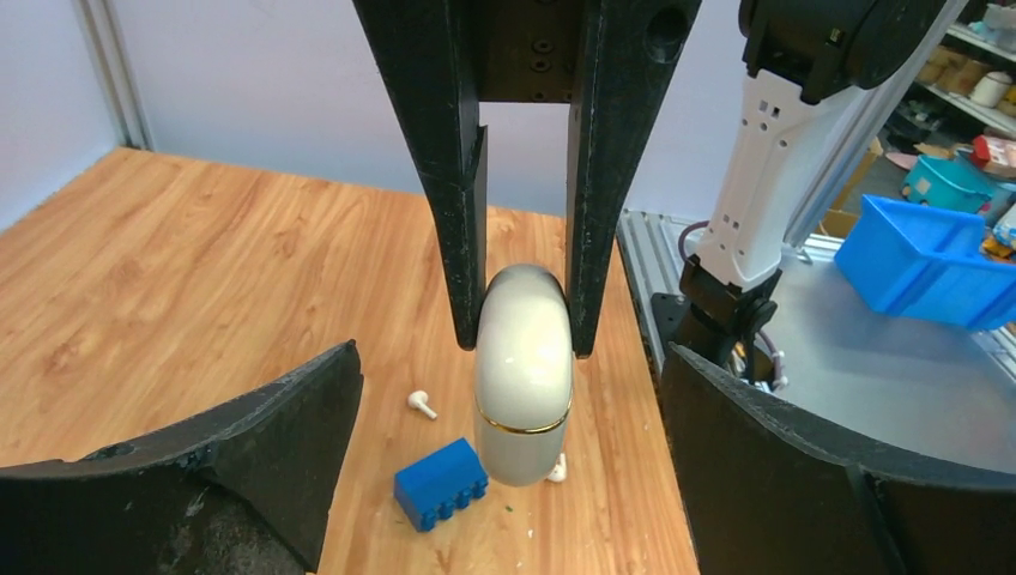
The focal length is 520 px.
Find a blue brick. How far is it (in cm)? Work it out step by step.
Position in the image: (442, 482)
Opposite edges: (424, 458), (456, 508)
Size in the image = √((456 - 424)² + (508 - 458)²) = 59 px
Physical size ≈ 4.4 cm
Distance from the camera = focal length · physical size / size in the image = 520 · 4.4 / 59 = 38.8 cm
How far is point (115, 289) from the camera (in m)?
0.52
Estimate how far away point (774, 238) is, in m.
0.44
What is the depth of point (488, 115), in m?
0.73
